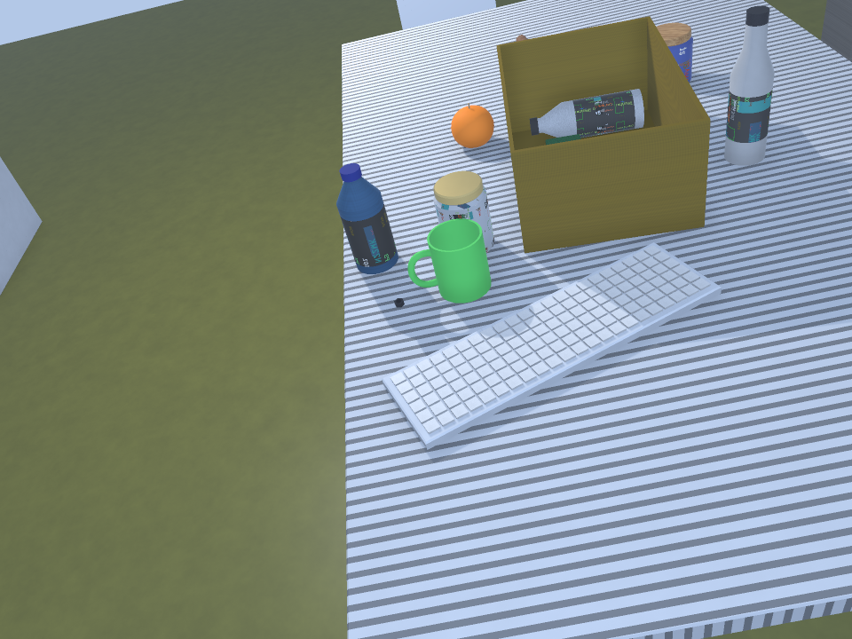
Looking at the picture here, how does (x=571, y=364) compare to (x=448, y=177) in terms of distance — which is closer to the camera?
(x=571, y=364)

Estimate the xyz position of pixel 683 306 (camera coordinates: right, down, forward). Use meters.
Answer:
(0.327, -0.016, 0.930)

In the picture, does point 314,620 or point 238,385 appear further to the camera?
point 238,385

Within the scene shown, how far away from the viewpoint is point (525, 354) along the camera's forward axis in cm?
91.7

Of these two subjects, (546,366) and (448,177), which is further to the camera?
(448,177)

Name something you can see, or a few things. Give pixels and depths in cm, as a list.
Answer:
- keyboard (545,342): 92.7 cm

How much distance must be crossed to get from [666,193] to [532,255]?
206mm

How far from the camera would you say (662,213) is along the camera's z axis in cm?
104.7

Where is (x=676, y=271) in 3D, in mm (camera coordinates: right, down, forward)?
(333, -64, 976)

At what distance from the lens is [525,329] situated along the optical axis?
0.950 meters

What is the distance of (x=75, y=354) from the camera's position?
7.649 ft

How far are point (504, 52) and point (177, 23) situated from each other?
4262 mm

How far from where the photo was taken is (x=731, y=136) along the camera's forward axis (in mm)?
1137

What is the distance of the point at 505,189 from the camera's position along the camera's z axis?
1241 mm

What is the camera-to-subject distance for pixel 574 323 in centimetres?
94.1

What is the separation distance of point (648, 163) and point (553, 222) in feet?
0.499

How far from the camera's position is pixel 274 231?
2.650 m

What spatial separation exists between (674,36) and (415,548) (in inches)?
40.83
